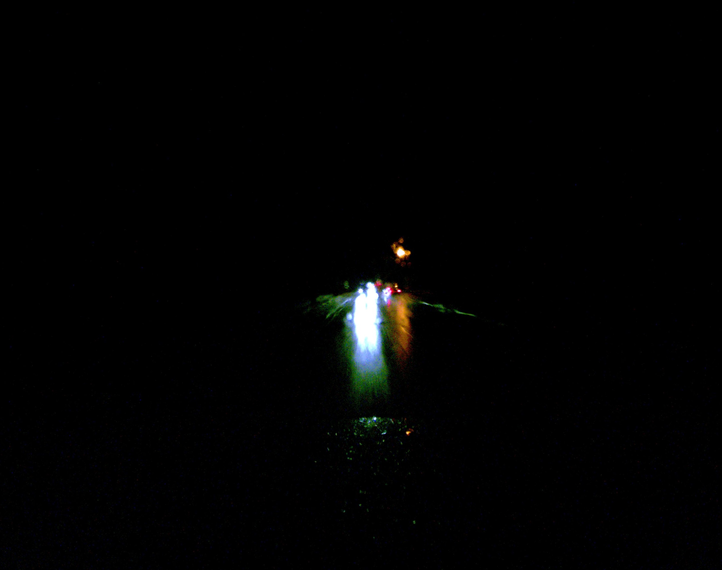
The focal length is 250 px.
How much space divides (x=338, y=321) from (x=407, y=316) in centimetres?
344

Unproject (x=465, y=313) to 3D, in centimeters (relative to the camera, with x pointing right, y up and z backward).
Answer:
(510, -126, -1261)

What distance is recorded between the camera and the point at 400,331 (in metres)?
9.17

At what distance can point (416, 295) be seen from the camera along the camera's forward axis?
28755 mm

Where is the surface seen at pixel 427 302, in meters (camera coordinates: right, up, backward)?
(5.15, -1.16, -19.98)

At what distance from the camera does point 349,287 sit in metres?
54.7

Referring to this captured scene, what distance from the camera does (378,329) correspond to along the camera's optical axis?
9.33 meters

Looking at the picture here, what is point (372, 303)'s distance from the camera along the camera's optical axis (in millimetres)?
22478

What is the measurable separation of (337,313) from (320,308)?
317cm

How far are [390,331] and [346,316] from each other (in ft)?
17.1

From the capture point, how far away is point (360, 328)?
10.2 m

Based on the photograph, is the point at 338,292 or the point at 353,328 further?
the point at 338,292

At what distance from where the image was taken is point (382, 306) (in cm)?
1944

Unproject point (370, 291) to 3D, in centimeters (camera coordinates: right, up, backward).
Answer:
(133, -53, -3976)

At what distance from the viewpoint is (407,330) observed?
9.22 m

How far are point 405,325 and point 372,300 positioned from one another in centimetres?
1641

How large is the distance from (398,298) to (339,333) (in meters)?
16.5

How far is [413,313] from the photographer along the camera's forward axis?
553 inches

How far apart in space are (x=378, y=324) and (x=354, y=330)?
163 cm
